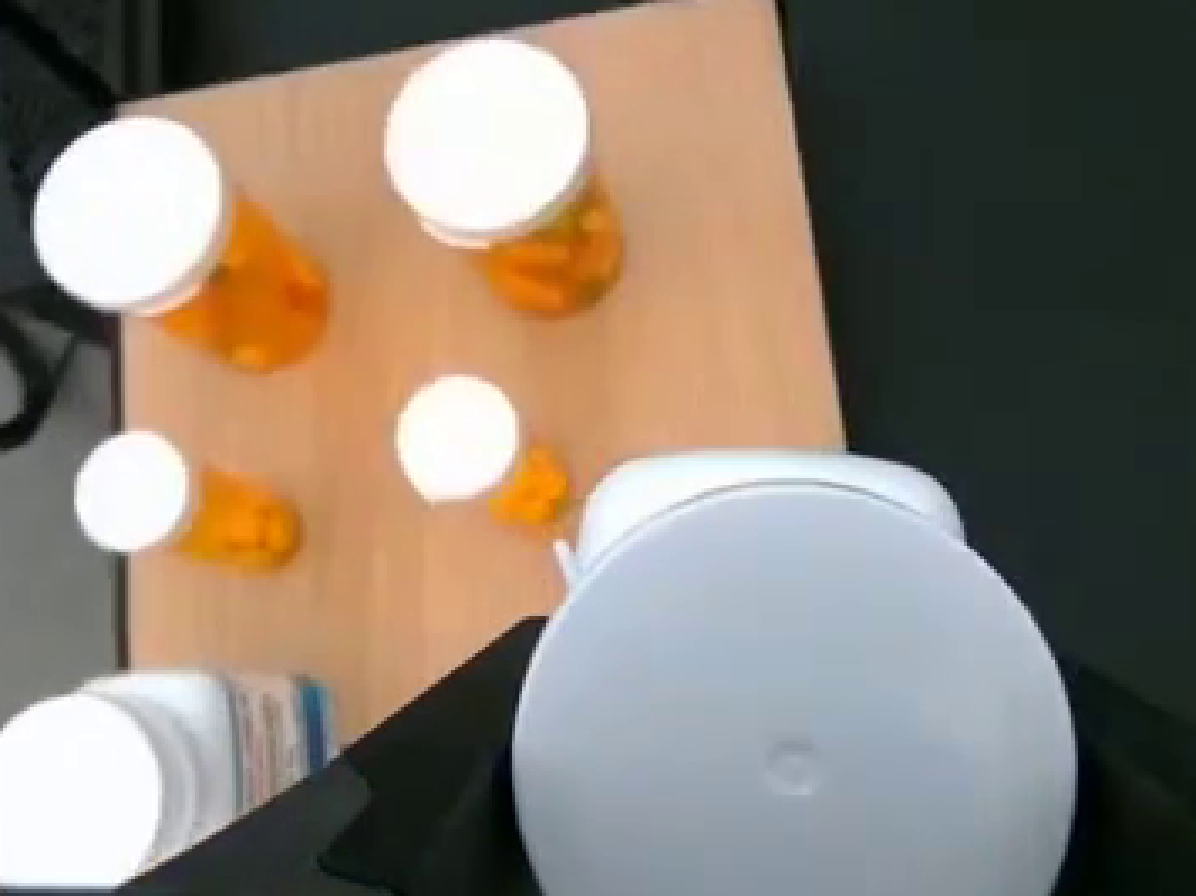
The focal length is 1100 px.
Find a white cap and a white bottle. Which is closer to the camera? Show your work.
White cap: pixel (490, 116), depth ~ 23.5 cm
White bottle: pixel (122, 769), depth ~ 20.1 cm
Depths: 20.1 < 23.5
Answer: white bottle
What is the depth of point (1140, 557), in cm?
30.8
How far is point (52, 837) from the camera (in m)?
0.20
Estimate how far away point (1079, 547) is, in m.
0.31
